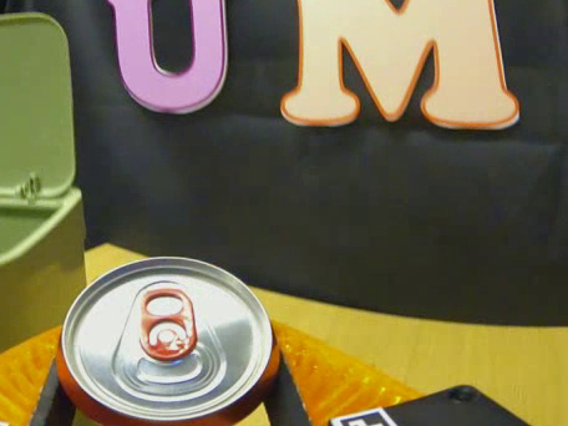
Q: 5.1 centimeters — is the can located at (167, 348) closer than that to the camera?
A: Nope.
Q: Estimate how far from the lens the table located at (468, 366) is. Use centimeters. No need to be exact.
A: Somewhere near 49 centimeters.
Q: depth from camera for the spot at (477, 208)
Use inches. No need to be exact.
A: 22 inches, roughly.
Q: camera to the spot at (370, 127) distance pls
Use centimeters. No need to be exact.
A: Roughly 58 centimeters from the viewpoint.
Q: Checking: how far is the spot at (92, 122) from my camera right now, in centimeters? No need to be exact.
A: That's 74 centimeters.
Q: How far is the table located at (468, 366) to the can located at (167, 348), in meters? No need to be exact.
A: approx 0.52 meters
